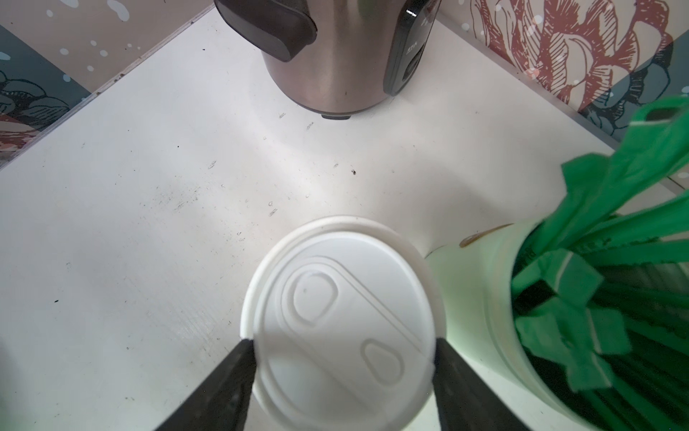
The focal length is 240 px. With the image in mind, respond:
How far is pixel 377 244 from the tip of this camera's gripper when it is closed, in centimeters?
4.1

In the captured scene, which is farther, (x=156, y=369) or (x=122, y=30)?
(x=122, y=30)

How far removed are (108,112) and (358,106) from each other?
0.332m

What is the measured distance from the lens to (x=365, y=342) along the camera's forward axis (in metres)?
0.092

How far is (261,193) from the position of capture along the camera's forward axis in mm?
297

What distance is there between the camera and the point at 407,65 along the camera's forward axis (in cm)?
25.4

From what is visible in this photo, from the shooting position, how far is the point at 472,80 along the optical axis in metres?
0.341

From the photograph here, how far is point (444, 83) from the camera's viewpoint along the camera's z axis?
33.9cm

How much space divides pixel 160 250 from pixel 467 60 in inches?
18.40

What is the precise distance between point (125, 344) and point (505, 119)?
520 mm

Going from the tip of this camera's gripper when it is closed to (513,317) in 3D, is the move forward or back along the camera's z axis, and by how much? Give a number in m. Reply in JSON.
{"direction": "forward", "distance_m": 0.026}

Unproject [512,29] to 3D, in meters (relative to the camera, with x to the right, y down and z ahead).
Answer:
(0.245, -0.246, 0.347)

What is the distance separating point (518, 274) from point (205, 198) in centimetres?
31.3

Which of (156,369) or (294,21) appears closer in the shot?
(294,21)

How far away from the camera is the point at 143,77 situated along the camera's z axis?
13.13 inches

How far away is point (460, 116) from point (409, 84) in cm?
8.0

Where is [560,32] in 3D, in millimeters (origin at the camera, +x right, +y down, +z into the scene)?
(285, -220, 315)

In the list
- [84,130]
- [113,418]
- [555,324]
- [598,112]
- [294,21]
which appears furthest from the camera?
[598,112]

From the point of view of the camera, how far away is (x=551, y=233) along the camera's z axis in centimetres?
12.2

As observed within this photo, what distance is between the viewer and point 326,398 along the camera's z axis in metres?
0.088

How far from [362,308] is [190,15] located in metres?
0.542

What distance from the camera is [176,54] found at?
343 mm

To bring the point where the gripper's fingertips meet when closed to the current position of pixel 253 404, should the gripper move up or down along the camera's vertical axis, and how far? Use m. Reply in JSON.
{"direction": "down", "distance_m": 0.117}

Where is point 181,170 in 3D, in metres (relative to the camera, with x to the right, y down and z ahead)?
(-0.202, -0.050, 0.302)

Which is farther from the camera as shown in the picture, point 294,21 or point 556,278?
point 294,21

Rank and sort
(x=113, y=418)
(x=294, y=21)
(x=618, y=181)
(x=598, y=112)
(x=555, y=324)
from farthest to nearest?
(x=598, y=112), (x=113, y=418), (x=294, y=21), (x=618, y=181), (x=555, y=324)

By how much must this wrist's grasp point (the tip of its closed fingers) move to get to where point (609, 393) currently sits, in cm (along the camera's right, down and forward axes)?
(13.0, 3.2, 2.3)
